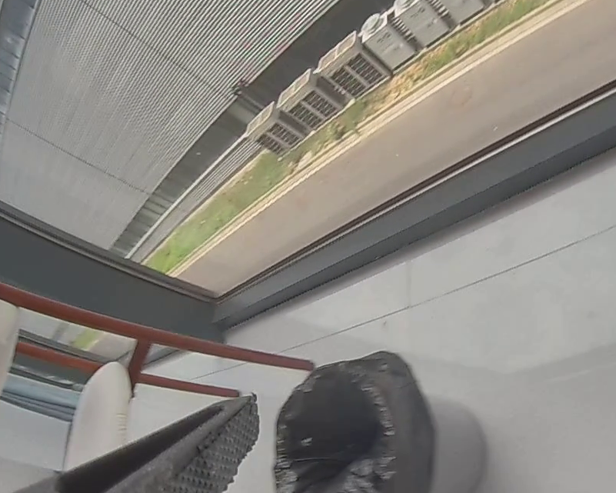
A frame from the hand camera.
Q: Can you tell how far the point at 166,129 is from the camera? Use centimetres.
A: 77.0 centimetres
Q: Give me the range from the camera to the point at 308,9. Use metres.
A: 0.512 metres
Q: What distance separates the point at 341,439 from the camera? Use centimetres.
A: 57.1 centimetres
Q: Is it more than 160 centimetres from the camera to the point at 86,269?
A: no
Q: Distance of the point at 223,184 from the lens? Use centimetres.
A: 88.1 centimetres
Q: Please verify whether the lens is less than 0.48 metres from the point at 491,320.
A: no
